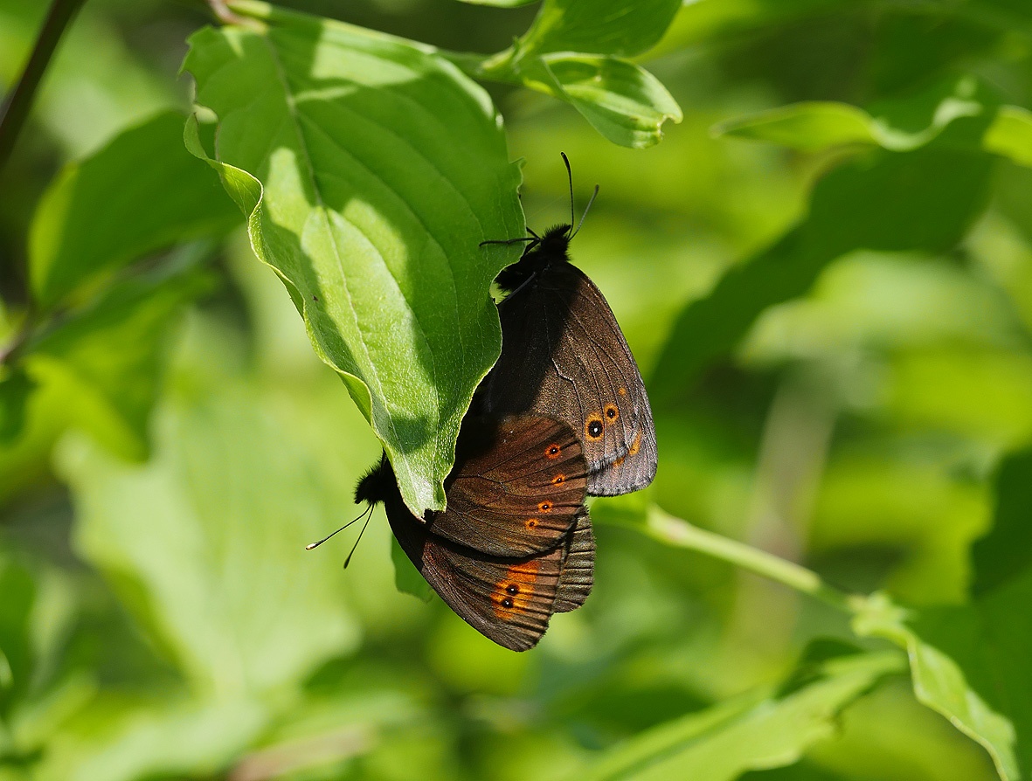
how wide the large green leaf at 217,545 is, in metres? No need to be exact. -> 0.04
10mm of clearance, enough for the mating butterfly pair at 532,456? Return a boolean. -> false
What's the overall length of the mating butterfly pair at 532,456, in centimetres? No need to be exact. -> 4
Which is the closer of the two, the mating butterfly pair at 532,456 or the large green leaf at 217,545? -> mating butterfly pair
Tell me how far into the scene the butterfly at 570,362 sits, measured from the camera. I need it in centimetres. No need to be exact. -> 14
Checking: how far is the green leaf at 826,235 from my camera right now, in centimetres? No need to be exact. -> 15
